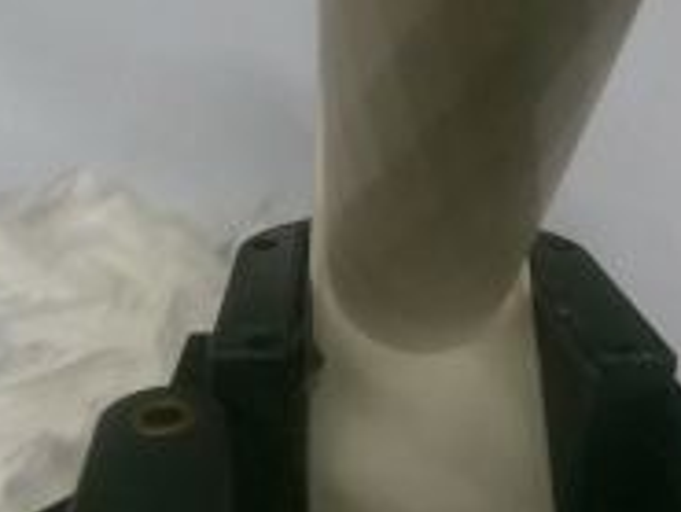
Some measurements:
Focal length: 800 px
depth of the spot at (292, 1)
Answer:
That's 269mm.
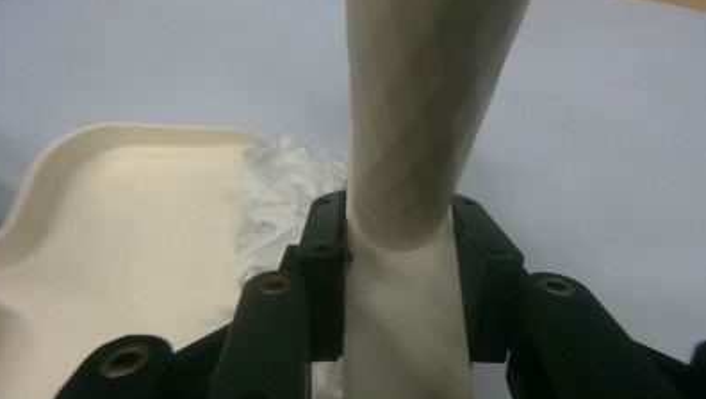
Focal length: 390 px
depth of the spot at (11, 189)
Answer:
That's 224mm.
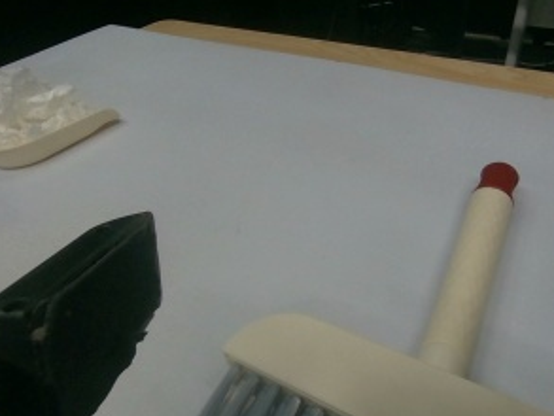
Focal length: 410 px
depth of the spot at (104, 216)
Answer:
That's 285mm.
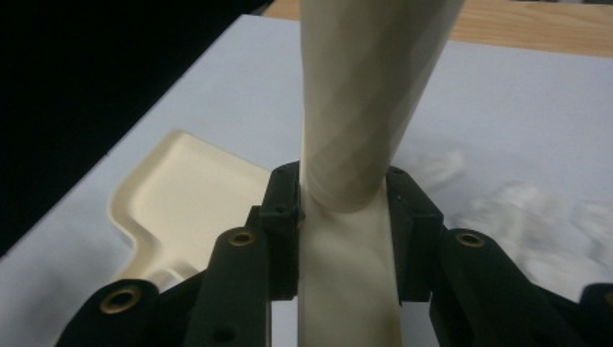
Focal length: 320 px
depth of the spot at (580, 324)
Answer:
That's 57mm.
